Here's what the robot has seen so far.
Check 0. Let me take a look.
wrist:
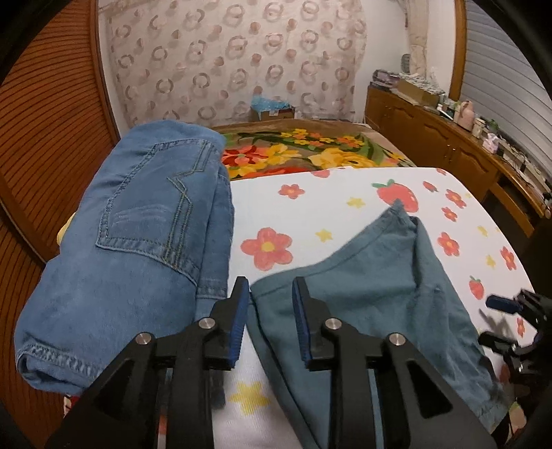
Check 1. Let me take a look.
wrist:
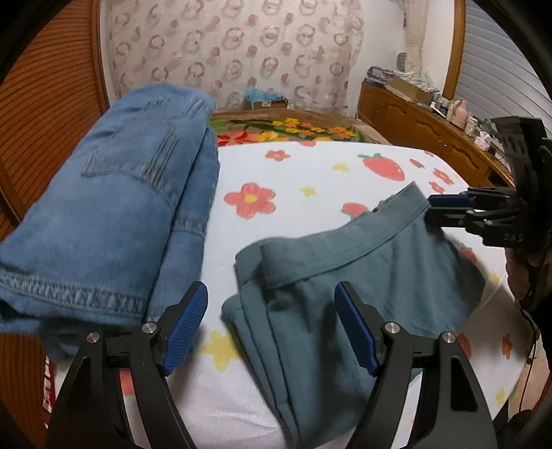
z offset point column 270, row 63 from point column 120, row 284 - 51.9 in
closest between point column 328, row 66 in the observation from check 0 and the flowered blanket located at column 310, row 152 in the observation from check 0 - The flowered blanket located at column 310, row 152 in the observation from check 0
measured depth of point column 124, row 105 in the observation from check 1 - 7.0 in
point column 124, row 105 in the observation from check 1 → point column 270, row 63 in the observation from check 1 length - 70.0 in
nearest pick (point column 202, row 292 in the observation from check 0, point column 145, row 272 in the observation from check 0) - Point column 145, row 272 in the observation from check 0
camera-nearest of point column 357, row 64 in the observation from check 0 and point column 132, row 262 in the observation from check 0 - Point column 132, row 262 in the observation from check 0
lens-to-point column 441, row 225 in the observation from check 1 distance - 6.2 in
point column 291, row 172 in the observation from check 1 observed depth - 10.4 in
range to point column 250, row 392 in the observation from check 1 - 4.2 in
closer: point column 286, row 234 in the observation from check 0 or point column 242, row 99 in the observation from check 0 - Point column 286, row 234 in the observation from check 0
